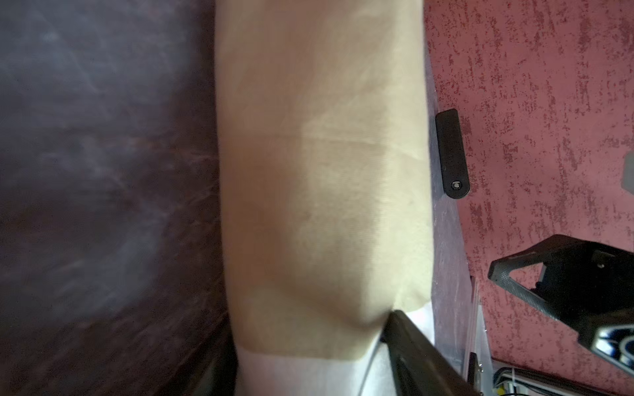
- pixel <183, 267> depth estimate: 8.7cm.
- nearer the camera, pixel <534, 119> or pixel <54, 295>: Pixel <54, 295>.
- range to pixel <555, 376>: 61.5cm.
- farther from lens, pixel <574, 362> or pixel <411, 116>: Pixel <574, 362>.
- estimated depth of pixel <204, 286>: 9.2cm.
